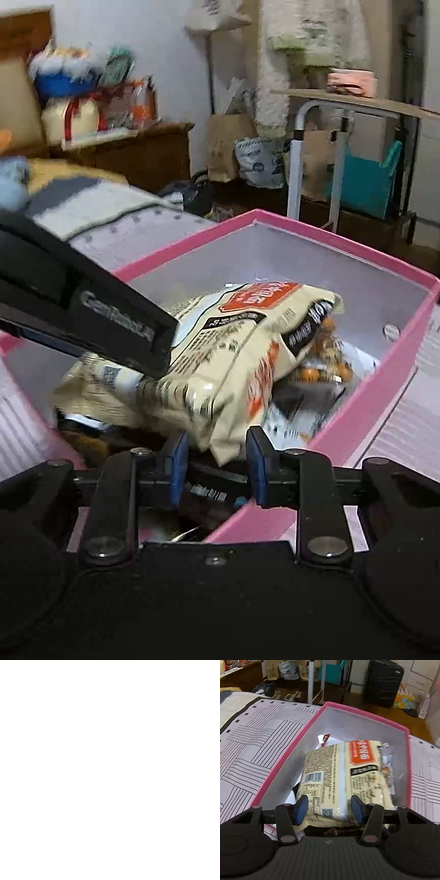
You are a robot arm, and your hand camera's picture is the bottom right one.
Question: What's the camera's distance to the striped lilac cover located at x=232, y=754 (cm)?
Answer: 32.9 cm

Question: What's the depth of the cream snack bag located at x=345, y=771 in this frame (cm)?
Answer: 20.1 cm

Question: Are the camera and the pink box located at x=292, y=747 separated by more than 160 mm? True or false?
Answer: true

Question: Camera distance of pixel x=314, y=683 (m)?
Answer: 1.206 m

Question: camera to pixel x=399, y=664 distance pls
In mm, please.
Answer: 1108 mm

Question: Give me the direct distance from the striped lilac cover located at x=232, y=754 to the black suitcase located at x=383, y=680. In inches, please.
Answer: 56.6 in

